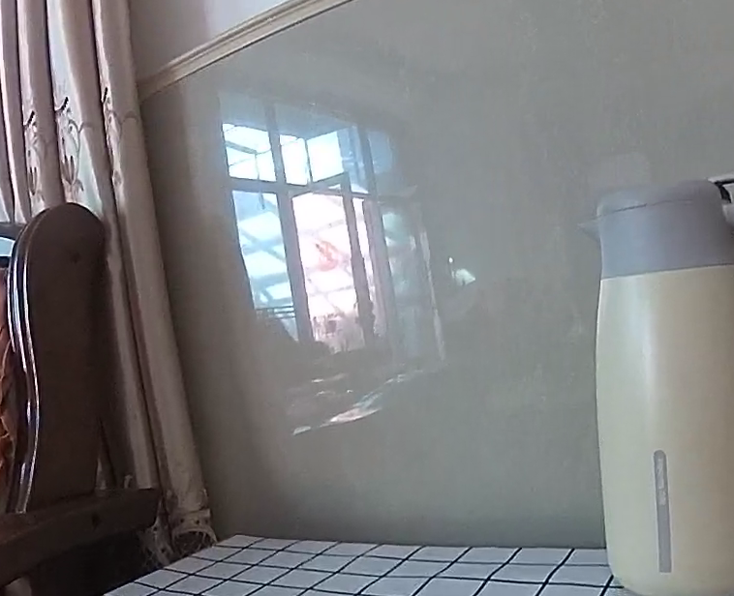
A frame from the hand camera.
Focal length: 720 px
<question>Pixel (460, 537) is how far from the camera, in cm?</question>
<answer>Roughly 65.6 cm from the viewpoint.</answer>
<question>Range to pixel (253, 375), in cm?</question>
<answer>It's 79.1 cm away.</answer>
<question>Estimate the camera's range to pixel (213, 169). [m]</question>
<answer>Maybe 0.818 m.</answer>
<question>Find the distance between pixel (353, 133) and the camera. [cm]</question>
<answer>That's 71.8 cm.</answer>
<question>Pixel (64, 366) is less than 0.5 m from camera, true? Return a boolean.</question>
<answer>false</answer>
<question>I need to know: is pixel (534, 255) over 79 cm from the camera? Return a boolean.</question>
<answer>false</answer>
